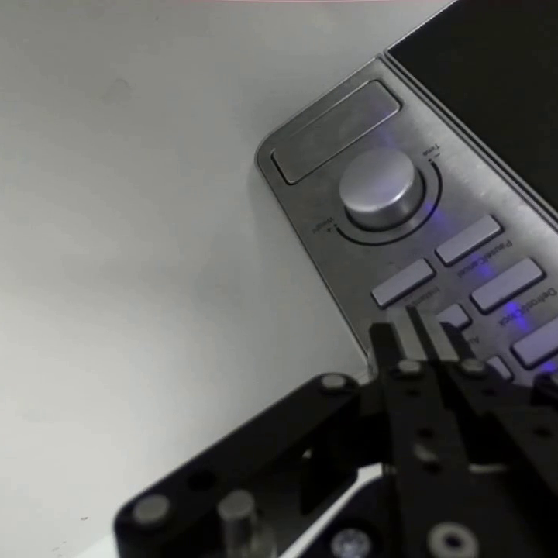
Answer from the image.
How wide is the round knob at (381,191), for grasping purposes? Roughly 2.9 cm.
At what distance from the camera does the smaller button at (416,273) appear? Roughly 18.7 cm.
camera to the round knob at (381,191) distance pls Roughly 19.9 cm.
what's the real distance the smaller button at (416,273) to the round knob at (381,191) Roughly 3.5 cm.
